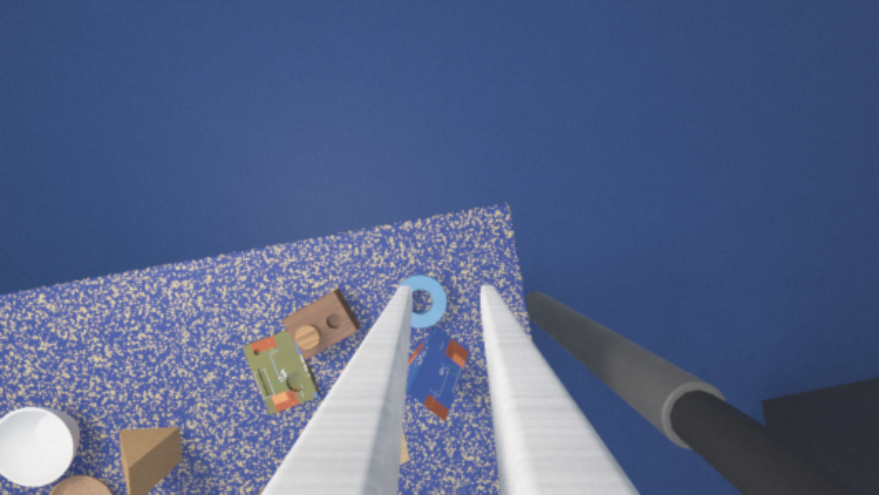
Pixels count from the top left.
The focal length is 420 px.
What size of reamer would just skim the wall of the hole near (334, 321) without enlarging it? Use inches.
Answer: roughly 0.7 inches
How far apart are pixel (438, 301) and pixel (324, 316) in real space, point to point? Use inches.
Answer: roughly 5.5 inches
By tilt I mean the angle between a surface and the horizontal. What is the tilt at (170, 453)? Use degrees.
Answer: roughly 90 degrees
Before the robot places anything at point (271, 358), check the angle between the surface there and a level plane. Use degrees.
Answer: roughly 0 degrees
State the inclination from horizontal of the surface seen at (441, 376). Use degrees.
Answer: roughly 61 degrees
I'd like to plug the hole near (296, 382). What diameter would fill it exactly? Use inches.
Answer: roughly 1.0 inches
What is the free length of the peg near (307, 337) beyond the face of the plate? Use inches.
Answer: roughly 0.5 inches
